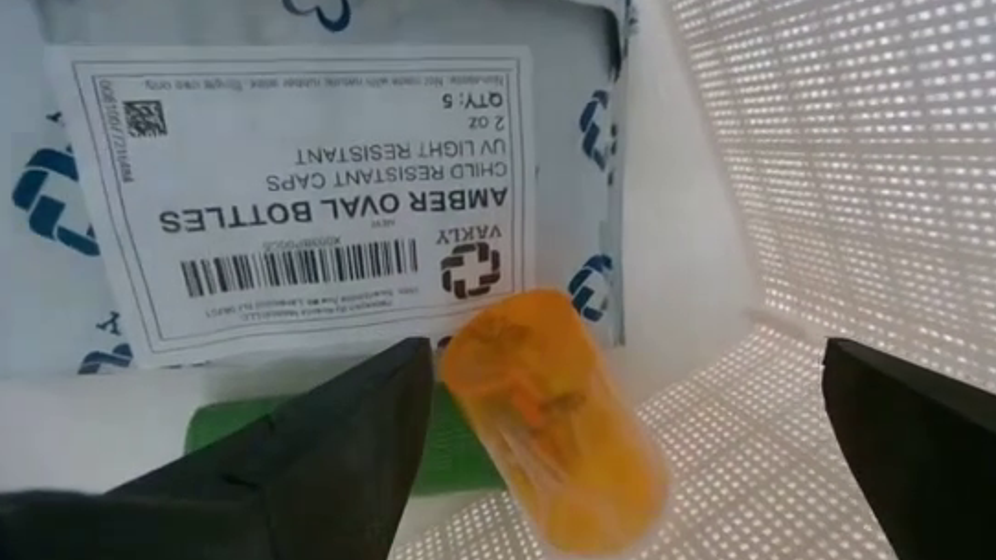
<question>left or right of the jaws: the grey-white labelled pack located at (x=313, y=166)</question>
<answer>left</answer>
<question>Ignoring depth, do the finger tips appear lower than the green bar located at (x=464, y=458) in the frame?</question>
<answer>No.</answer>
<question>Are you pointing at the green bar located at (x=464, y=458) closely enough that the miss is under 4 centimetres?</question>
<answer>No.</answer>
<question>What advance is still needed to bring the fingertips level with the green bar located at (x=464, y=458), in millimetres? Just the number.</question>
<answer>50</answer>
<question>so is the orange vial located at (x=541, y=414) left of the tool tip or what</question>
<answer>Yes.</answer>
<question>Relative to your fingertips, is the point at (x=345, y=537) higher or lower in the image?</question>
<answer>Lower.</answer>
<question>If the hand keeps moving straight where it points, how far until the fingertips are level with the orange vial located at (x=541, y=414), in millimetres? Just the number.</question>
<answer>36</answer>
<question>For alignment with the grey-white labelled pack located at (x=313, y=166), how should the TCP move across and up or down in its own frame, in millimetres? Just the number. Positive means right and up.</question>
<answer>-74, 27</answer>
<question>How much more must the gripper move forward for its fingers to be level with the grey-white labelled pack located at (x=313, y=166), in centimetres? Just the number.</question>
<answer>4.3</answer>
